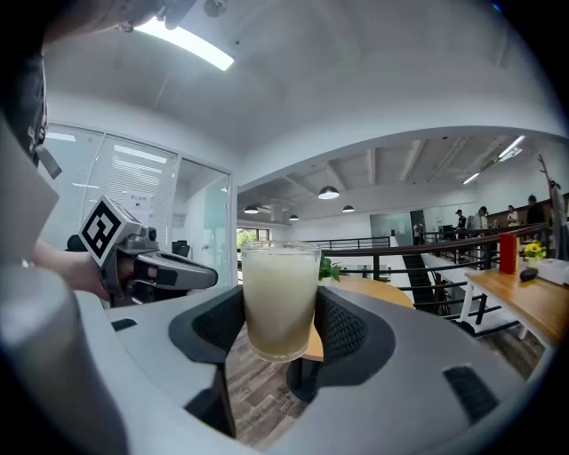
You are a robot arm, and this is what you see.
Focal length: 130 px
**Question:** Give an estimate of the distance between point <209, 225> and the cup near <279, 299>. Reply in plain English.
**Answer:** Estimated: 8.0 ft.

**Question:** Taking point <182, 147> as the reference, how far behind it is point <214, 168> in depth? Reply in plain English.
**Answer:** The gap is 1.5 ft.

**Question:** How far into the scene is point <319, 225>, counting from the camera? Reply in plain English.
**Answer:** Looks like 23.5 ft.

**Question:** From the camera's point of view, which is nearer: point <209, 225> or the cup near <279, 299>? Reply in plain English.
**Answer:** The cup near <279, 299> is closer to the camera.

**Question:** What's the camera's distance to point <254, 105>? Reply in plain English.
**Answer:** Point <254, 105> sits about 6.5 ft away.

